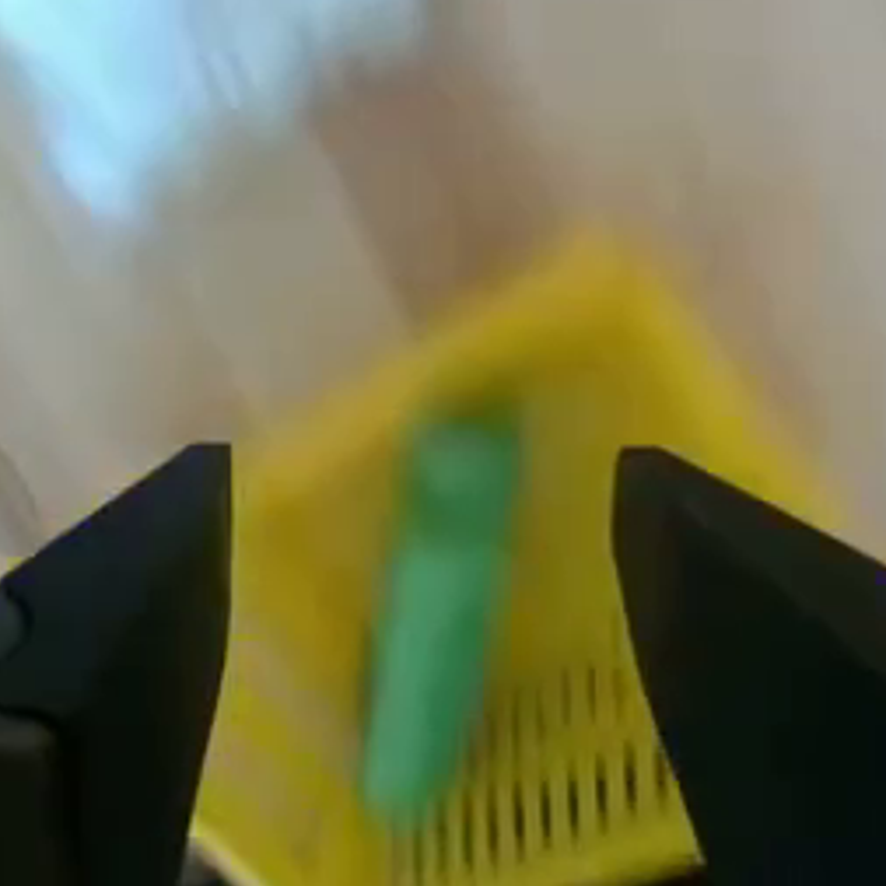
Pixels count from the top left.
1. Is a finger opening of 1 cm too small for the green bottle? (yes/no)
Yes
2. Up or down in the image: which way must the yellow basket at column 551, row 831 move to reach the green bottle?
Up
